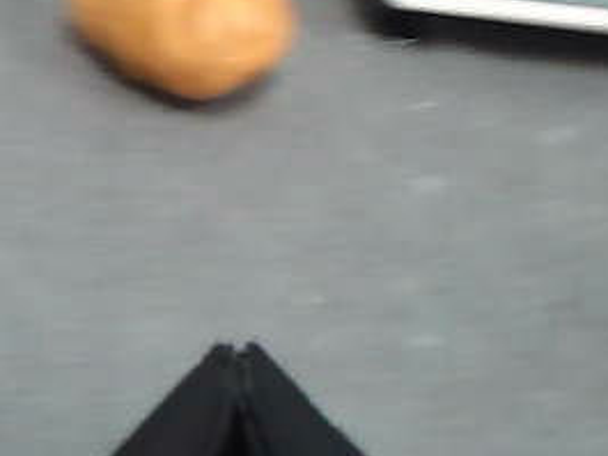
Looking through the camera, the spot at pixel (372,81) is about 423 mm away.
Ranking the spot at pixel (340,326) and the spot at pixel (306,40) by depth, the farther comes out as the spot at pixel (306,40).
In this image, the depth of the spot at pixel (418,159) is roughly 383 mm.
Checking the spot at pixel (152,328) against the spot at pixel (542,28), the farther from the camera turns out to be the spot at pixel (542,28).
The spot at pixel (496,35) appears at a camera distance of 476 mm.
